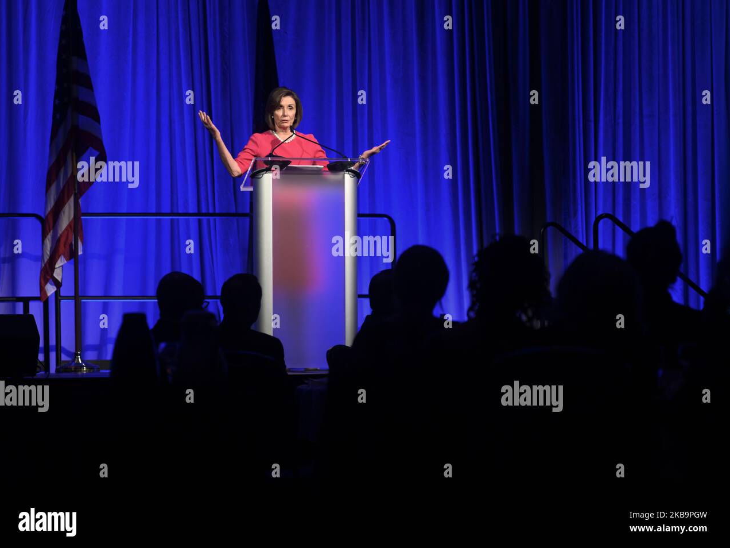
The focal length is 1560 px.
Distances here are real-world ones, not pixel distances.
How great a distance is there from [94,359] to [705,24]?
17.9 feet

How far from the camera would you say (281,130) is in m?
9.07

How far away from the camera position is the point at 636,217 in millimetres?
12464

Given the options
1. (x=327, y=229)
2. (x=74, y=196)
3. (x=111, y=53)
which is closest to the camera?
(x=327, y=229)

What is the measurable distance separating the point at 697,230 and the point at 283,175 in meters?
6.05

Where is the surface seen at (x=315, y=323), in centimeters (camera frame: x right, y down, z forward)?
(-22, 23, 712)

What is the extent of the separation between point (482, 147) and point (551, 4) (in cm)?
125

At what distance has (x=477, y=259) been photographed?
4.18 metres

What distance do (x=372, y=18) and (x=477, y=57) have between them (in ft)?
2.89

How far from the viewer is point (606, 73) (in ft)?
40.3

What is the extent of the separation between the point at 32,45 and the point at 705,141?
17.3 feet

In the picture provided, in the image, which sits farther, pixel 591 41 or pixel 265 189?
pixel 591 41

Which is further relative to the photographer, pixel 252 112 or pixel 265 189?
pixel 252 112

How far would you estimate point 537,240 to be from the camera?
11.8m

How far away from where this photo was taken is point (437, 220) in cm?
1241

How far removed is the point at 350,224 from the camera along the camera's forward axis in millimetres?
7230

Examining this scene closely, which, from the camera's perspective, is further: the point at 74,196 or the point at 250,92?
the point at 250,92

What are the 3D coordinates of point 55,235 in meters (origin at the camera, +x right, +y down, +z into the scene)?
(-1.70, -0.21, 8.60)

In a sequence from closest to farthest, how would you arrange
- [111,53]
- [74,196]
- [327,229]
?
[327,229] → [74,196] → [111,53]

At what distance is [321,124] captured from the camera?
1224 cm

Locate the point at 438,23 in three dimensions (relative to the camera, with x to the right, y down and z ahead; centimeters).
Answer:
(58, -198, 1234)

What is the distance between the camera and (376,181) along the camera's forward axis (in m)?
12.3

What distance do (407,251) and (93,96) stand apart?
16.4 feet
